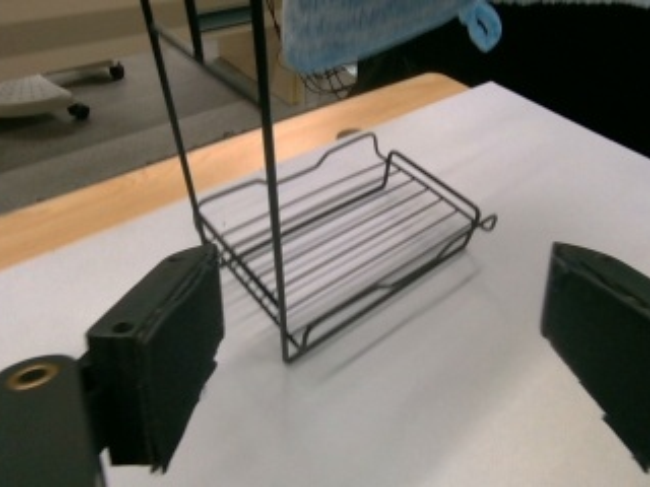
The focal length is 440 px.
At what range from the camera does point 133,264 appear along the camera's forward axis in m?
0.359

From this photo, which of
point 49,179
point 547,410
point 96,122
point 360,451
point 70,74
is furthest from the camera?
point 70,74

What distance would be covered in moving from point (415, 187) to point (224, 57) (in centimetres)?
189.8

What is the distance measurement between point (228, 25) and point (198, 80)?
20.75 inches

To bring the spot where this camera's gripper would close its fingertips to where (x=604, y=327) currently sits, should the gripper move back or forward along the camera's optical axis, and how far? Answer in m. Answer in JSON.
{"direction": "back", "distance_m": 0.038}

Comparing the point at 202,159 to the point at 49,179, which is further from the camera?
the point at 49,179

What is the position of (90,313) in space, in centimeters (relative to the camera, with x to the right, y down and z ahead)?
(-17.1, 5.1, 32.4)

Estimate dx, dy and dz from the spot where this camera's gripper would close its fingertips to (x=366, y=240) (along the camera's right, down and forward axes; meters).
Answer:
(0.025, -0.010, 0.282)

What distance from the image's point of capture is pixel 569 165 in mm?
505

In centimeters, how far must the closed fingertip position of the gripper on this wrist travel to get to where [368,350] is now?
21.4

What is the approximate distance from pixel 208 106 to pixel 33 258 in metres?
1.502

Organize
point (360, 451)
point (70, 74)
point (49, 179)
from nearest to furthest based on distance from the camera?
point (360, 451) < point (49, 179) < point (70, 74)

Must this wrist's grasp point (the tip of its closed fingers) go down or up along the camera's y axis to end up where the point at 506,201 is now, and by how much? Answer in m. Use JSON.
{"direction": "up", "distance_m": 0.050}

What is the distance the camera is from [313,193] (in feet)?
1.438

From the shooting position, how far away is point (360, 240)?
39.4 cm

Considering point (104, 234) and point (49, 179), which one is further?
point (49, 179)

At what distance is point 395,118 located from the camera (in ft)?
1.947

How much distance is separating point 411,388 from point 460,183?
0.819 ft

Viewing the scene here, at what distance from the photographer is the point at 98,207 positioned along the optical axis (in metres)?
0.434

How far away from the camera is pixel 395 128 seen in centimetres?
53.8

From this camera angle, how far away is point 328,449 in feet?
0.868

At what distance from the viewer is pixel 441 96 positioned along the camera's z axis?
0.647m

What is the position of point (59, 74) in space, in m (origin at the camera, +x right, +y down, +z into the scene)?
(-1.112, -0.713, 1.866)

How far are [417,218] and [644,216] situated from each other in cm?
24.4

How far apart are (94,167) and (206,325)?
1.558 metres

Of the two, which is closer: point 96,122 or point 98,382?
point 98,382

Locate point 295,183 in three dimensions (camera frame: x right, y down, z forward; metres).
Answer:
(-0.029, -0.061, 0.448)
